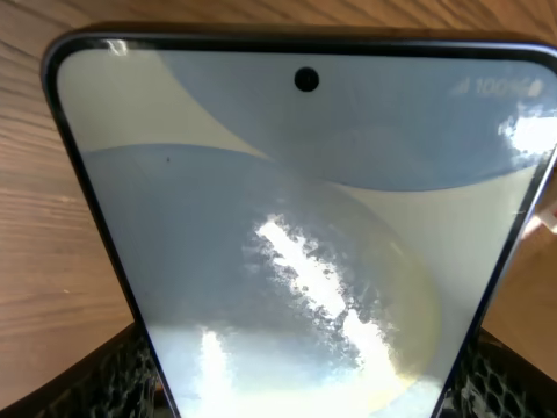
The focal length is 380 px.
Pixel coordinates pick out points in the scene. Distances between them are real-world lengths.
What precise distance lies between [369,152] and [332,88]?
12 mm

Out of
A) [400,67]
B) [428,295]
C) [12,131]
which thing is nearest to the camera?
[400,67]

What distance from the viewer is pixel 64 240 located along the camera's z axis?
20.4 cm

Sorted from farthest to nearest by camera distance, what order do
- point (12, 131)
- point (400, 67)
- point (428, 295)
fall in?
1. point (12, 131)
2. point (428, 295)
3. point (400, 67)

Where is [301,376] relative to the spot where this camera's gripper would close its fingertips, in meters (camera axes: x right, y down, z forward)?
(-0.002, 0.009, 0.001)

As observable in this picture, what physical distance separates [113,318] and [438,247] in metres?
0.269

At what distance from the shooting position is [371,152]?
0.060 metres

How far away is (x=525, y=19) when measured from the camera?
0.208 meters

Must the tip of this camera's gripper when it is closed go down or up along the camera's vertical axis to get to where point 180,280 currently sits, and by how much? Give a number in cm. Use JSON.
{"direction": "up", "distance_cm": 1.9}

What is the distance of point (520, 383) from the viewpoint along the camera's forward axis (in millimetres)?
62

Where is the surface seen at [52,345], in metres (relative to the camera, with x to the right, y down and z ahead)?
(-0.157, 0.095, 0.277)

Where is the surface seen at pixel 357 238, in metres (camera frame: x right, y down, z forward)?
(0.015, 0.006, 0.070)

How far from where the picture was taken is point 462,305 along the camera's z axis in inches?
2.99

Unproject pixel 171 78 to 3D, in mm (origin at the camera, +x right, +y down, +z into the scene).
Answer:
(-16, -20, 59)

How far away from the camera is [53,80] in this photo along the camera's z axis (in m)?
0.060

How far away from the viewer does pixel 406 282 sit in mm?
74

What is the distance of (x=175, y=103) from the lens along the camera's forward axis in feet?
0.199

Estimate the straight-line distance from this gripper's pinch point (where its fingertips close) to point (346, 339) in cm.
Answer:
1.2

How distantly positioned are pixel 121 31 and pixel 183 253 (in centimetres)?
4.0

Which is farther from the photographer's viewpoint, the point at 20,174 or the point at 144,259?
the point at 20,174

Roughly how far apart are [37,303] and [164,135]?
8.74 inches

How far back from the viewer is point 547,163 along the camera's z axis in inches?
2.23

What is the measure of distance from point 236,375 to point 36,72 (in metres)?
0.123

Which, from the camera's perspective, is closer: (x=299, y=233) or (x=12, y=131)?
(x=299, y=233)

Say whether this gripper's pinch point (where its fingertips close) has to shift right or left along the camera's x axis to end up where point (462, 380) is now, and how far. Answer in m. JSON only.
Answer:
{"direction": "right", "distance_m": 0.037}

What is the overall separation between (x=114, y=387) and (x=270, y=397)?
0.141 feet

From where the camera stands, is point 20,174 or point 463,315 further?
point 20,174
